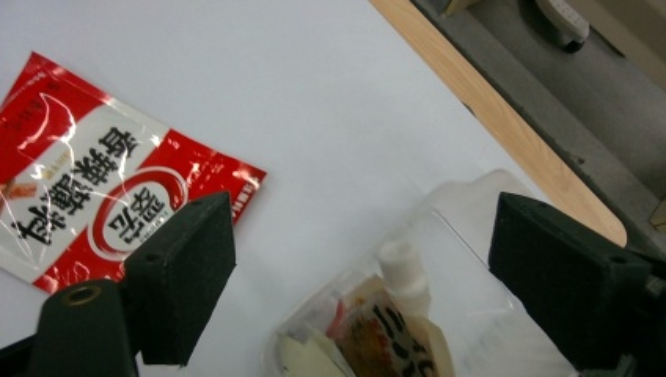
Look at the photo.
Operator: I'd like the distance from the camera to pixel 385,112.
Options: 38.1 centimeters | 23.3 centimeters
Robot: 38.1 centimeters
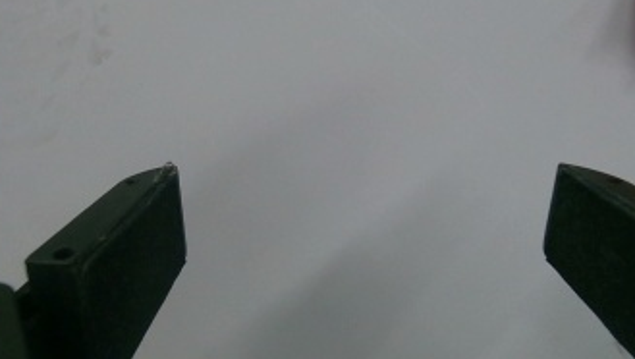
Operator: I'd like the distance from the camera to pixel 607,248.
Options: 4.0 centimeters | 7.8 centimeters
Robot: 7.8 centimeters
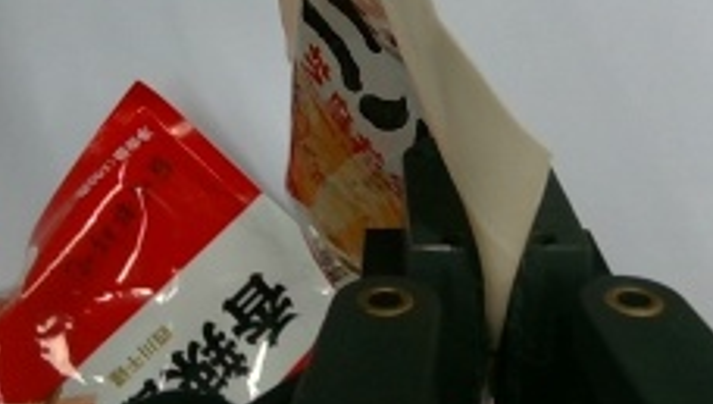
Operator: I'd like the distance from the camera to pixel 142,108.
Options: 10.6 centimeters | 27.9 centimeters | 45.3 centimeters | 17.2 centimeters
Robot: 27.9 centimeters
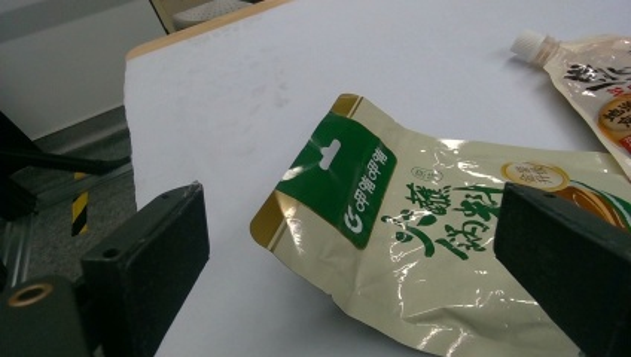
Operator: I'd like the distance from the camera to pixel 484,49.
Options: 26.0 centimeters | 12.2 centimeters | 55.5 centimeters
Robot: 26.0 centimeters
